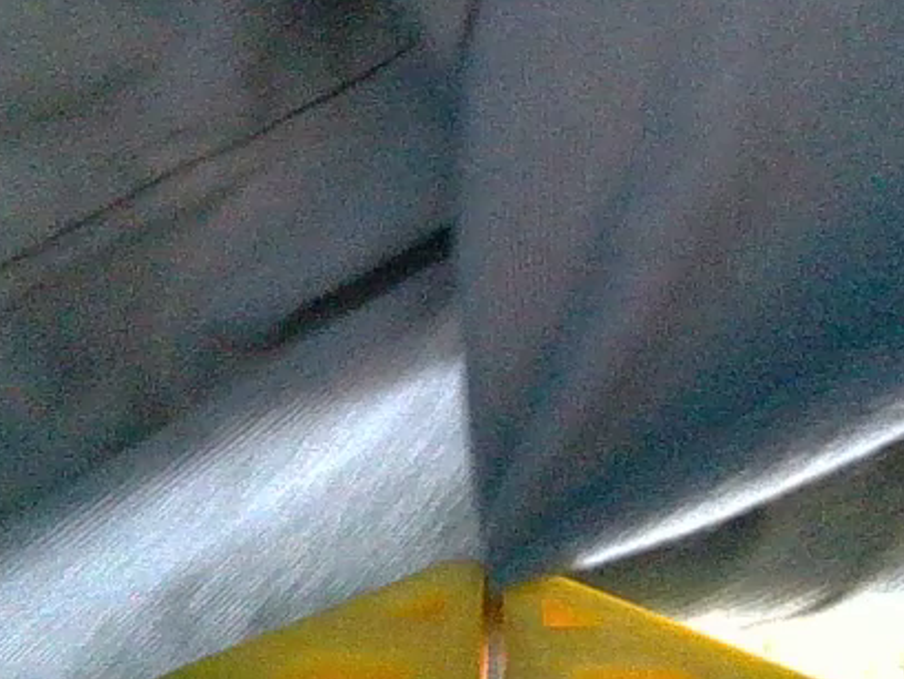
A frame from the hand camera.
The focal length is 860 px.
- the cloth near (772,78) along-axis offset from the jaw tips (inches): 1.9
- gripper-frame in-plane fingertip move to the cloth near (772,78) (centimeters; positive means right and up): +3.7, +4.7
